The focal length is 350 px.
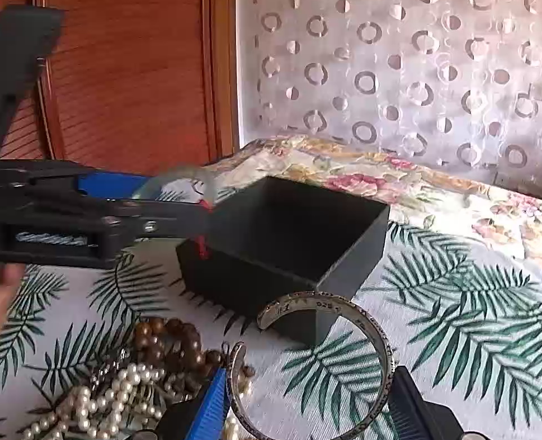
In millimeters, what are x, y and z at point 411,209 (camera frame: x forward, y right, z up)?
(1026, 438, 45)

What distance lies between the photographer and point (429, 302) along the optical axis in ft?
0.827

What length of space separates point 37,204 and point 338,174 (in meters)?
1.236

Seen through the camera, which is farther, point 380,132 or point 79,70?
point 380,132

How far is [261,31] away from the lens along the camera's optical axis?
2.104 meters

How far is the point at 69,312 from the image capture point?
273mm

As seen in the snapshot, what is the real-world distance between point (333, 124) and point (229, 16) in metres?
1.037

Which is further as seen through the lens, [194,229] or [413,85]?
[413,85]

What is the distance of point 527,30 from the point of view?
1288mm

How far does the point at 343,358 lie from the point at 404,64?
2.002 meters

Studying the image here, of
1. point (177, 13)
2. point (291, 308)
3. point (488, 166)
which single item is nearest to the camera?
point (291, 308)

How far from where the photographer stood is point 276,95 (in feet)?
7.465

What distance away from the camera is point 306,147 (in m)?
1.457

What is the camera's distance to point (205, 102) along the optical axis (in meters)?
1.381

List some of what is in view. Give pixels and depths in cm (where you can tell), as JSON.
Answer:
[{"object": "palm-leaf cloth", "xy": [479, 358], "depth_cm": 19.7}, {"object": "silver cuff bracelet", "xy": [380, 341]}, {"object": "wooden wardrobe", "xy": [115, 51], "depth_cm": 92.7}]

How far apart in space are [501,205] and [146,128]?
1.295 meters

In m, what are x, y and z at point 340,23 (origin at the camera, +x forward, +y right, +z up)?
(1.844, 0.376, 1.233)

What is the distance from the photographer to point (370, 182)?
121.4 cm
